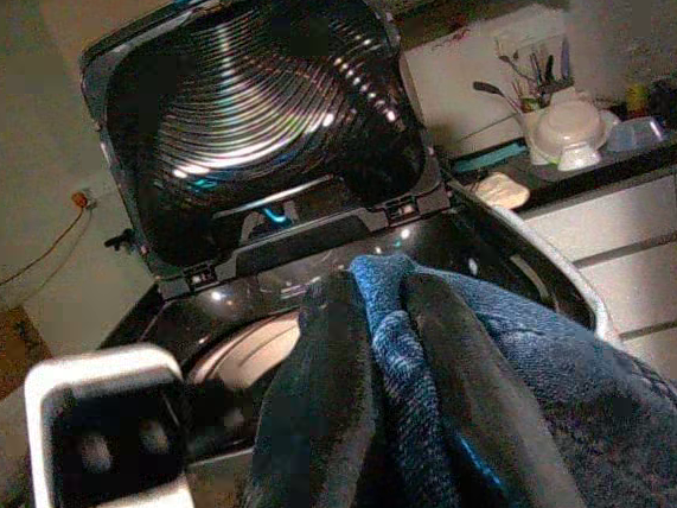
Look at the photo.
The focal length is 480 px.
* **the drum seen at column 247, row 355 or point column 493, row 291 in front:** point column 493, row 291
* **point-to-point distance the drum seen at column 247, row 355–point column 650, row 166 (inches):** 37.2
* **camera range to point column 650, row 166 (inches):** 41.0
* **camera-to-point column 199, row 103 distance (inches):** 27.4
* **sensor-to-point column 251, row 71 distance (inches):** 26.8
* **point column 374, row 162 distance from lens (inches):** 27.8
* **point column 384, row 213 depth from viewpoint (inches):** 29.2
